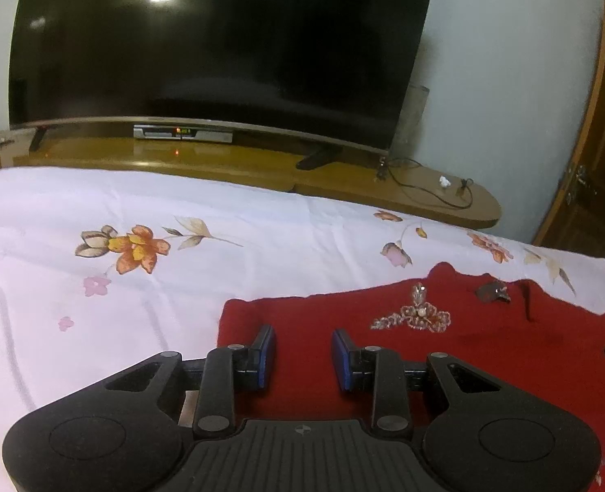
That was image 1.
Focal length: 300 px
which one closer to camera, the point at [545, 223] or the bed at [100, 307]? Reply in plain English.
That's the bed at [100, 307].
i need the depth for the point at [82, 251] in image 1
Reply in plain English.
The point at [82, 251] in image 1 sits about 7.0 inches away.
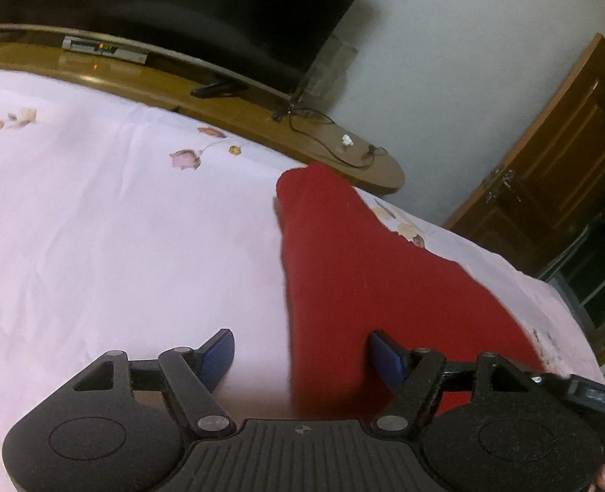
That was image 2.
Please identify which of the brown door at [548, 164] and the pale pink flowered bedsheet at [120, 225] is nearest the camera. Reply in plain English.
The nearer one is the pale pink flowered bedsheet.
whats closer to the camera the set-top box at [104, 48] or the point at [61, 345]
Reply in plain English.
The point at [61, 345] is the nearer one.
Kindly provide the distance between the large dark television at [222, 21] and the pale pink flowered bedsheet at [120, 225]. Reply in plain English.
Best guess: 25.8 inches.
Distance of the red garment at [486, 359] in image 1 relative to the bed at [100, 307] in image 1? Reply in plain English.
roughly 9.3 inches
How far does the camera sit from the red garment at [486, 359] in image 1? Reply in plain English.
Maybe 6.0 inches.
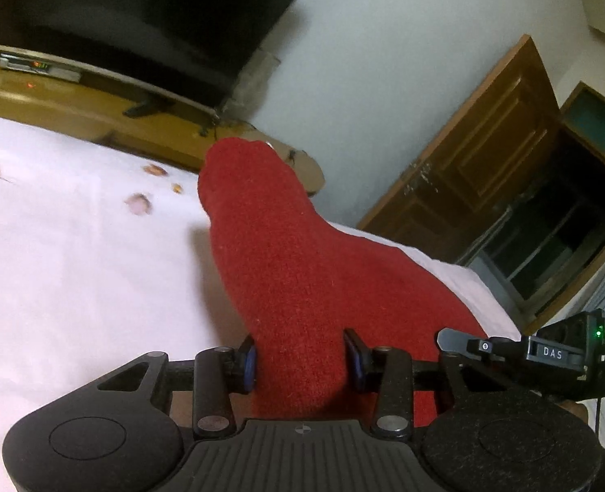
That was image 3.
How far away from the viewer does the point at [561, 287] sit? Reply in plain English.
It's roughly 97.9 inches from the lens.
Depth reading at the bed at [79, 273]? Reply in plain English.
Approximately 8.0 inches.
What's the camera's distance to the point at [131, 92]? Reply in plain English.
25.7 inches from the camera.
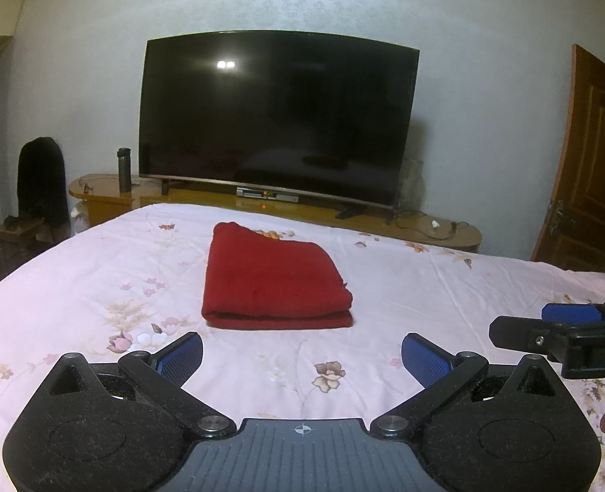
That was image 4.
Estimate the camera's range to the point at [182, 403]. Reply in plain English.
Looks like 2.6 inches.
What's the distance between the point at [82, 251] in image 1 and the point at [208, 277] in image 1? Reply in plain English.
Best guess: 4.0 inches.
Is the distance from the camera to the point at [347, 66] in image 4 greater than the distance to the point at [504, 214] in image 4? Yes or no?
No.
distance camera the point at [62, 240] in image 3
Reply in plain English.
The point at [62, 240] in image 3 sits about 8.3 inches away.
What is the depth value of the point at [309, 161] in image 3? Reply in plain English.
Roughly 47.9 inches from the viewpoint.
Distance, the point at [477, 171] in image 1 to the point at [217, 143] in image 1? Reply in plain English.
Straight line: 38.2 inches.
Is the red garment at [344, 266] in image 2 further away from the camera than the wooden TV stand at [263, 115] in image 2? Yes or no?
No.
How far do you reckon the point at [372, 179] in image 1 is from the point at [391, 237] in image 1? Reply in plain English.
Just about 18.0 inches.
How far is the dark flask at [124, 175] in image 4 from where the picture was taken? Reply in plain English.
Roughly 52.1 inches from the viewpoint.
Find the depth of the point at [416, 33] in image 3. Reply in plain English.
Around 37.9 inches.
